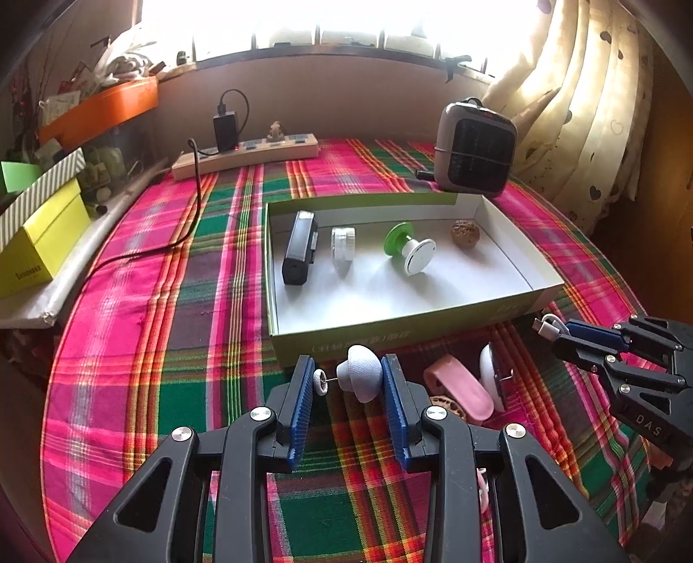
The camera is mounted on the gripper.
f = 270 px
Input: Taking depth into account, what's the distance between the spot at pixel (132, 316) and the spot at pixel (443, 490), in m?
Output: roughly 0.245 m
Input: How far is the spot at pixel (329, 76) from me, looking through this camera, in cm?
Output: Its depth is about 43.0 cm.
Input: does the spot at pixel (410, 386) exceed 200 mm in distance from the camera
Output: No
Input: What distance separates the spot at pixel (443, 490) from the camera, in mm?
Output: The camera is 46 mm from the spot at pixel (443, 490).
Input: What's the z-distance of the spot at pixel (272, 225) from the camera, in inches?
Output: I'd estimate 9.6 in.
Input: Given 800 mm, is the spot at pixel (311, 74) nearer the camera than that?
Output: Yes
